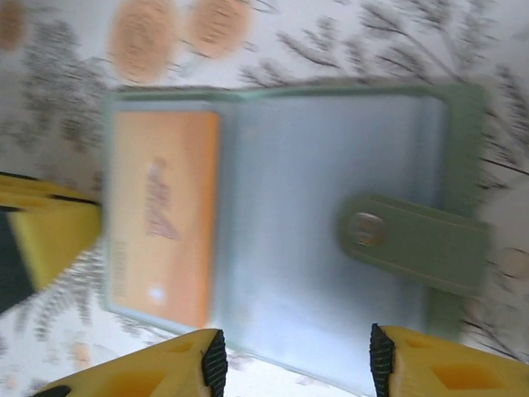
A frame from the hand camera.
Tell me the distance from the camera to the yellow-orange credit card at (162, 197). 14.8 cm
The yellow-orange credit card at (162, 197) — how long is it? 8.7 cm
